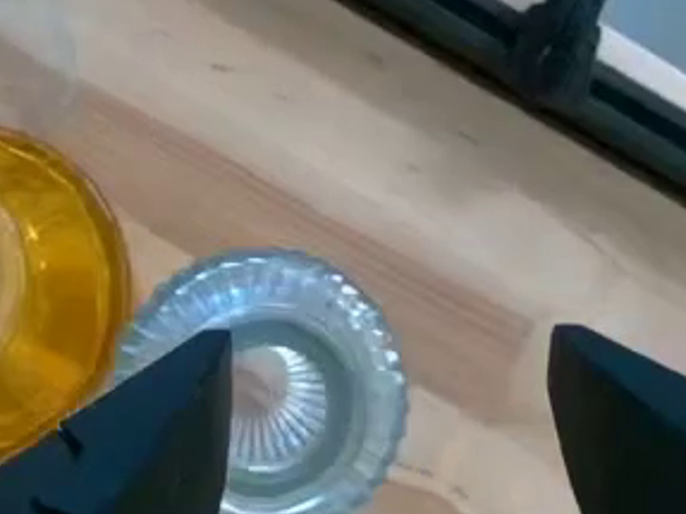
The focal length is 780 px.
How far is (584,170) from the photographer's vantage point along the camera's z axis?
26.3cm

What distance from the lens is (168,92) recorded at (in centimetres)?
24.6

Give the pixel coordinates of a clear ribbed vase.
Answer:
[271, 383]

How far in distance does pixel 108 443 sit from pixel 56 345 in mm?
88

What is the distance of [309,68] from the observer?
25.4 cm

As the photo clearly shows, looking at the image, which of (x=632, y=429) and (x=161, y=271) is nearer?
(x=632, y=429)

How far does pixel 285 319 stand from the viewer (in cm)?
14.4

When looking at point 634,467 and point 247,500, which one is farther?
point 247,500

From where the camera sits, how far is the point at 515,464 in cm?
24.8

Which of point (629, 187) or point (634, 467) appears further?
point (629, 187)

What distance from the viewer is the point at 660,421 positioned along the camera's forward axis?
77mm

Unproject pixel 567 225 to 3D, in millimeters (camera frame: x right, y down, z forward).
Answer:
(75, -11, 260)

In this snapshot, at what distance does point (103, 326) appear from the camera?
16.0cm

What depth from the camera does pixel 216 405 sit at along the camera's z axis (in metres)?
0.092

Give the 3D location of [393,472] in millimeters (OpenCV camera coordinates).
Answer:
(15, 66, 242)

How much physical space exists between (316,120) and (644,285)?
12.2 centimetres

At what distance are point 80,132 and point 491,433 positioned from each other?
0.161 meters

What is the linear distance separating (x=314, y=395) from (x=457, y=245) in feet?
0.399
